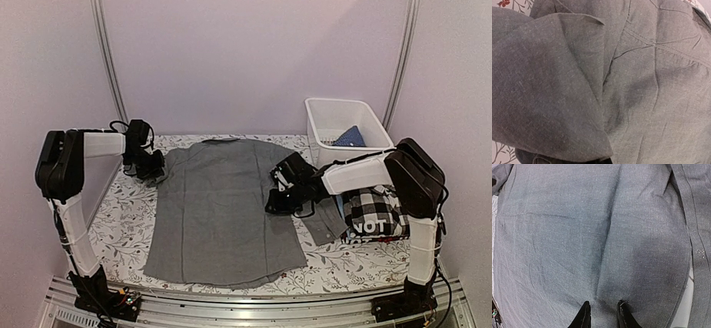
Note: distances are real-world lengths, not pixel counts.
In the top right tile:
[request] how far point (x=534, y=100) from point (x=531, y=97)
[reply] It comes to 0.004 m.
[request] Say which is nearer to the lens: point (x=678, y=123) or point (x=625, y=144).
[reply] Should be point (x=625, y=144).
[request] Please tell me the depth of point (x=664, y=30) as seen from the camera.
[reply] It's about 0.182 m away.
[request] Is point (x=531, y=97) out past 0.067 m from the camera?
[reply] yes
[request] How far do you reckon point (x=604, y=107) is from point (x=664, y=30)?
[reply] approx 0.145 m
